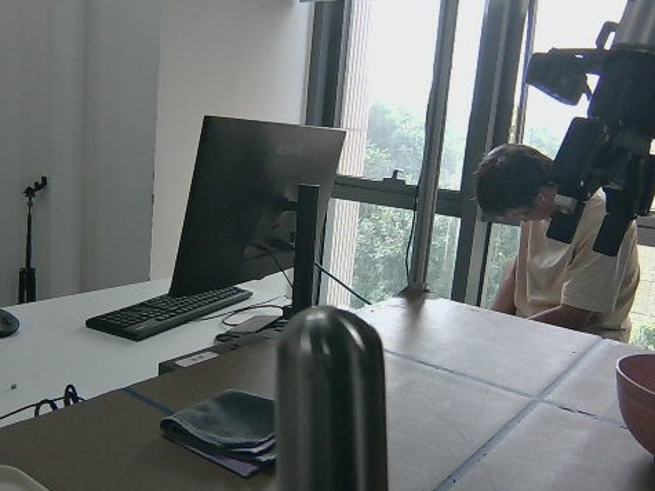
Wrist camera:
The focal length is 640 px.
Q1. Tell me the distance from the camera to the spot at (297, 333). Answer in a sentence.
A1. Its depth is about 0.12 m.

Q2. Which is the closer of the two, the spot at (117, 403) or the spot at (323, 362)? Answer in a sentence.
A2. The spot at (323, 362) is the nearer one.

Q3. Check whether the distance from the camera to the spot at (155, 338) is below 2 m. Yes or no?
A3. Yes

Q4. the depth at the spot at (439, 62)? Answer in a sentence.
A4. Its depth is about 1.33 m.

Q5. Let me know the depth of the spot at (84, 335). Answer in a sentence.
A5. Its depth is about 1.29 m.

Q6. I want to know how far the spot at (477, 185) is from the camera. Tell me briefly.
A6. Close to 2.03 m.

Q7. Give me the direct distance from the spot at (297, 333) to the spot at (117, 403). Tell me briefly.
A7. approx 0.72 m

